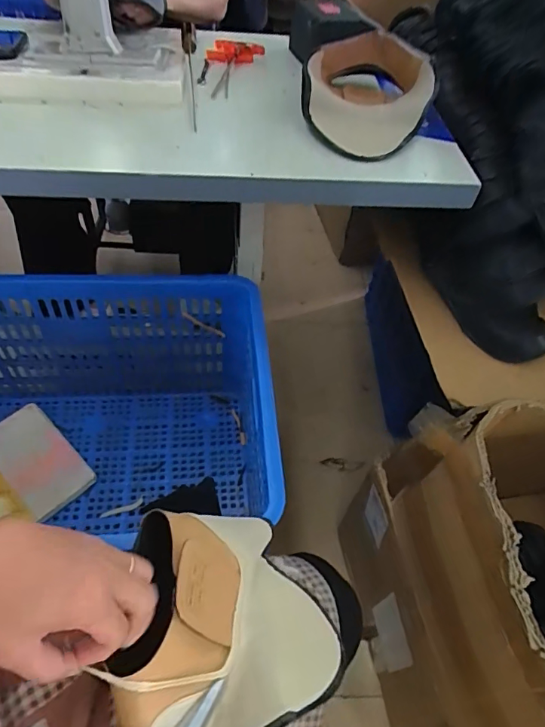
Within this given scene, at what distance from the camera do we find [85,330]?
784 mm

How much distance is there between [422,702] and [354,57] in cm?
96.3

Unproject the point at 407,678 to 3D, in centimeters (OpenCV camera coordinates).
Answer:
(21.2, 49.4, 73.0)

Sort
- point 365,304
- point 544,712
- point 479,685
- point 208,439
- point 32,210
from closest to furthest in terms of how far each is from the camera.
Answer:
1. point 544,712
2. point 479,685
3. point 208,439
4. point 32,210
5. point 365,304

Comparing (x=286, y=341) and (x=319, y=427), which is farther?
(x=286, y=341)

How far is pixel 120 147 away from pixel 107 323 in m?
0.273

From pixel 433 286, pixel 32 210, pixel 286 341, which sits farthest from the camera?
pixel 286 341

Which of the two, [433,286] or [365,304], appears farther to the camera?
[365,304]

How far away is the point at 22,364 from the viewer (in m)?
0.836

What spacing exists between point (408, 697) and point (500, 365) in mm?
539

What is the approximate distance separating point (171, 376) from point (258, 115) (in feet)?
1.564

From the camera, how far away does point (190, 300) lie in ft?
2.454

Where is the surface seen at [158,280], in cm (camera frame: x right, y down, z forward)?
(-17.1, -12.4, 71.0)

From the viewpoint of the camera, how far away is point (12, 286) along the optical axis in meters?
0.696

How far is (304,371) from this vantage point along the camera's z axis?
1.350m

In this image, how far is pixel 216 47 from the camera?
0.819 meters

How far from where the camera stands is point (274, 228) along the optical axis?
5.049 feet

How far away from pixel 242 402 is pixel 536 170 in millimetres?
599

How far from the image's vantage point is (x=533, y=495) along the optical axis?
112.0 cm

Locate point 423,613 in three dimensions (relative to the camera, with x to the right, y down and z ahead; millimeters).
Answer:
(205, 339, 632)

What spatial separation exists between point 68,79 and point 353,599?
0.787m

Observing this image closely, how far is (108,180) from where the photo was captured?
0.605 m

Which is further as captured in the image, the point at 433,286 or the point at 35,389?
the point at 35,389
